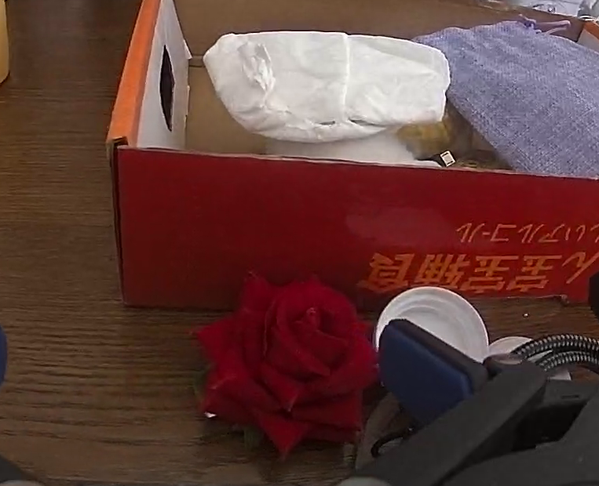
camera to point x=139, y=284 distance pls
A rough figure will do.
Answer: About 203mm.
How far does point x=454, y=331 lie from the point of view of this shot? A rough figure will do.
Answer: About 187mm.
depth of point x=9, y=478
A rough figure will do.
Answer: About 60mm.
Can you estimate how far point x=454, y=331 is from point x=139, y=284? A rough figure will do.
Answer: About 110mm.
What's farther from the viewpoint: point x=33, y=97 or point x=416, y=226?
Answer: Point x=33, y=97.
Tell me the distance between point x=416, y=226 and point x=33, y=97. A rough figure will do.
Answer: About 250mm.
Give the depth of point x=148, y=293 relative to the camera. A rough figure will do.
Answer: About 206mm.
